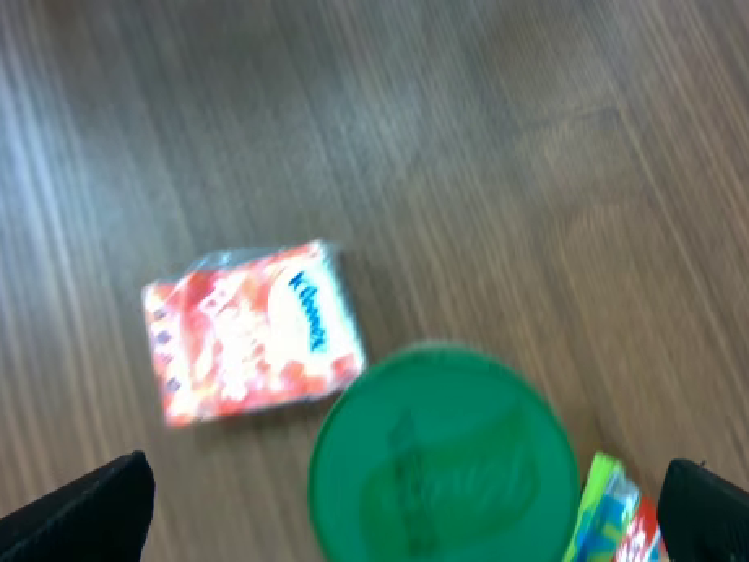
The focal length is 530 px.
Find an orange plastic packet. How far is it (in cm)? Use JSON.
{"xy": [257, 348], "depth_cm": 18.8}
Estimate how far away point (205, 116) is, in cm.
22.2
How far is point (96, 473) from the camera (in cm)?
8.2
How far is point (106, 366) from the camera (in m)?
0.216
